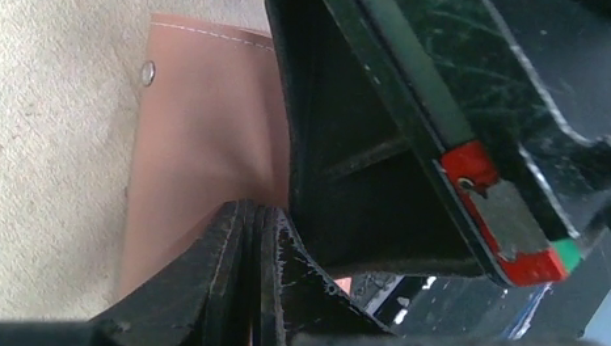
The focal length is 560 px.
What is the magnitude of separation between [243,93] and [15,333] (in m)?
0.12

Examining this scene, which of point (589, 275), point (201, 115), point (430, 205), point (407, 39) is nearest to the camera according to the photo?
point (407, 39)

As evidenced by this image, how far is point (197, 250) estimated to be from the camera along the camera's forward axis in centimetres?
10.6

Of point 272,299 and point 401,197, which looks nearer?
point 272,299

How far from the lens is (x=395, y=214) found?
0.11 meters

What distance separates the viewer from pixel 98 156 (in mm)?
152

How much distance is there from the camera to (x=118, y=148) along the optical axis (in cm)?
15.5

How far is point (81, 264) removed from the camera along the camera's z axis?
15.5 centimetres

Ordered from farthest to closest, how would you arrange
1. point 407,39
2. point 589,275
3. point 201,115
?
1. point 589,275
2. point 201,115
3. point 407,39

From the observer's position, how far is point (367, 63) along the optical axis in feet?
0.24

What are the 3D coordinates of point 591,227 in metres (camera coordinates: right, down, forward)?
(0.035, 0.006, 0.070)

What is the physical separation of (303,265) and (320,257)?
0.04 meters

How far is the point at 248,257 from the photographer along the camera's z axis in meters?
0.13

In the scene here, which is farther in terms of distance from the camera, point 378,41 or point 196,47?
point 196,47

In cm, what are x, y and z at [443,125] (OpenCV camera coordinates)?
(1.7, -0.6, 7.2)

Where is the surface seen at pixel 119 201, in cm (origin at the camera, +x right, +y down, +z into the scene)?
(-5.2, 0.8, 15.8)

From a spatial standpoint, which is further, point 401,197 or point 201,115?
point 201,115

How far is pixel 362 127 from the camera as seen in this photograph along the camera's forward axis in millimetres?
109

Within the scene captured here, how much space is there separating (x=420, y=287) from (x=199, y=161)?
13.1 cm

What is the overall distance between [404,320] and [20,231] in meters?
0.15

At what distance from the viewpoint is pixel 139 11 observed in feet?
0.49

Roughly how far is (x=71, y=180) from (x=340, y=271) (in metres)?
0.07

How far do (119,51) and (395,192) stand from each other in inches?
3.40
